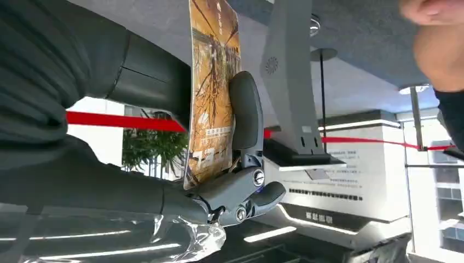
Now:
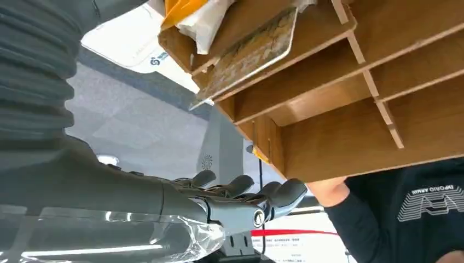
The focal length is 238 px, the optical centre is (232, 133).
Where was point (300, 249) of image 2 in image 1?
[356, 160]
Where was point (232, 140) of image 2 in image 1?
[299, 38]
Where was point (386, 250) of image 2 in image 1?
out of view
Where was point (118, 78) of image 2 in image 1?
out of view
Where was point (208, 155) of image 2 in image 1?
[273, 57]
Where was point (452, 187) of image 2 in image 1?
out of view
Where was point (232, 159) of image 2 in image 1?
[300, 59]
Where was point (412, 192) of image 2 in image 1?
out of view
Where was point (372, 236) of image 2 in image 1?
out of view
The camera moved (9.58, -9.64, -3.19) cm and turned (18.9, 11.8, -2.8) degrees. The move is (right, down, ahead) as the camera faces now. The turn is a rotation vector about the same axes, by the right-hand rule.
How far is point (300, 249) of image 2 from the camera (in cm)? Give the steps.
In image 1: (356, 160)
Lens distortion: small
Corrected for the turn = (356, 160) rotated by (-18.9, -11.8, 2.8) degrees = (304, 245)
Shift in x = 304 - 300 = 4 px, too small to triangulate
Depth: about 551.0 cm
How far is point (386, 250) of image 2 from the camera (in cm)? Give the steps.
In image 1: out of view, so can't triangulate
Depth: about 65.8 cm
